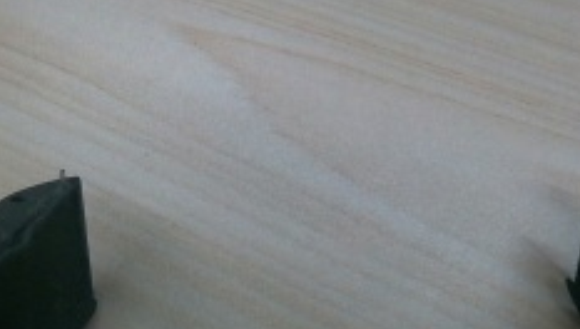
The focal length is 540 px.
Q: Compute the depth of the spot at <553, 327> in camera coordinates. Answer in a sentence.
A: The spot at <553, 327> has a depth from the camera of 0.095 m.
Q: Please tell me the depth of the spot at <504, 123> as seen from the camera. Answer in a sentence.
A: The distance between the camera and the spot at <504, 123> comes out to 0.114 m.
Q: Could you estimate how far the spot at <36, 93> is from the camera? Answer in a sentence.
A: The depth of the spot at <36, 93> is 0.119 m.
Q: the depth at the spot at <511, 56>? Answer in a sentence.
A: The depth at the spot at <511, 56> is 0.122 m.
